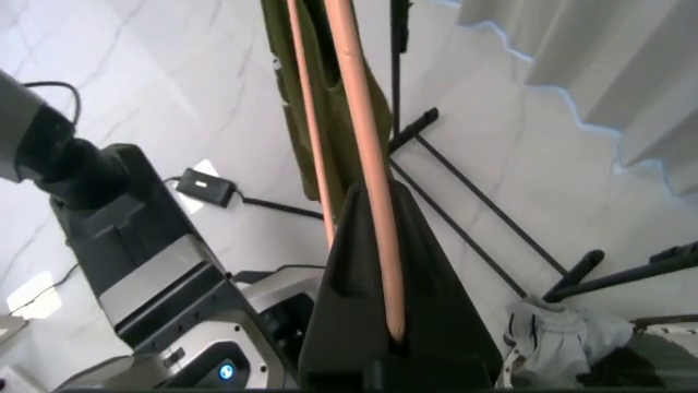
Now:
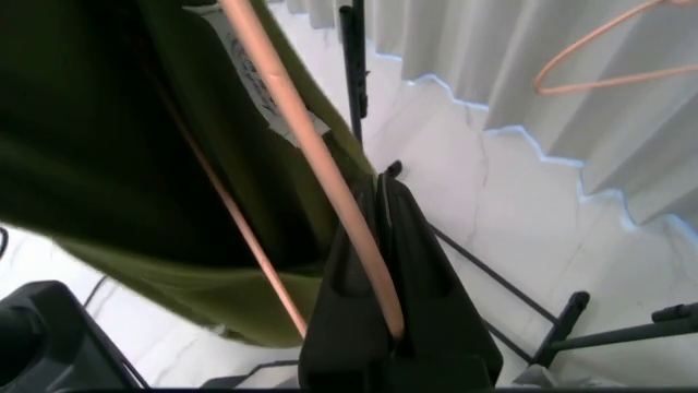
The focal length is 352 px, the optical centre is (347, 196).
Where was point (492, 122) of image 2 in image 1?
[533, 79]
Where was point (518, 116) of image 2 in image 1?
[562, 77]
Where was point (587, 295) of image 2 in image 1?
[602, 253]
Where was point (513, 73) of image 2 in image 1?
[565, 26]
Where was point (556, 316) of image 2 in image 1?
[567, 269]
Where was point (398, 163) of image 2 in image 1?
[435, 110]
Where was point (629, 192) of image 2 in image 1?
[669, 164]
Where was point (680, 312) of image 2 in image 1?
[675, 253]
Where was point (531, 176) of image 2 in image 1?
[568, 136]
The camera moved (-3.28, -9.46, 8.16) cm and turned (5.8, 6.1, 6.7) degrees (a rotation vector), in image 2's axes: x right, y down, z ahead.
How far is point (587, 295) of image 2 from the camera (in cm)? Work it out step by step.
Same point in image 1: (602, 253)
Lens distortion: small
Without the rotation = (602, 253) rotated by (-5.8, -6.1, -6.7) degrees = (559, 258)
Parallax in y = 258 − 295 = -37 px
Pixels from centre = 258 − 196 = 62 px
Depth = (focal length × move down − pixels from centre × move ahead) ÷ parallax = (352 × (-9.46) − 62 × 8.16) ÷ (-37) = (-3329.92 − 505.92) ÷ (-37) = -3835.84 ÷ (-37) = 103.7 cm
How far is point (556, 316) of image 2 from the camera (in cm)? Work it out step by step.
Same point in image 1: (567, 269)
Lens distortion: small
Without the rotation = (567, 269) rotated by (-5.8, -6.1, -6.7) degrees = (531, 278)
Parallax in y = 278 − 316 = -38 px
Pixels from centre = 278 − 196 = 82 px
Depth = (focal length × move down − pixels from centre × move ahead) ÷ parallax = (352 × (-9.46) − 82 × 8.16) ÷ (-38) = (-3329.92 − 669.12) ÷ (-38) = -3999.04 ÷ (-38) = 105.2 cm
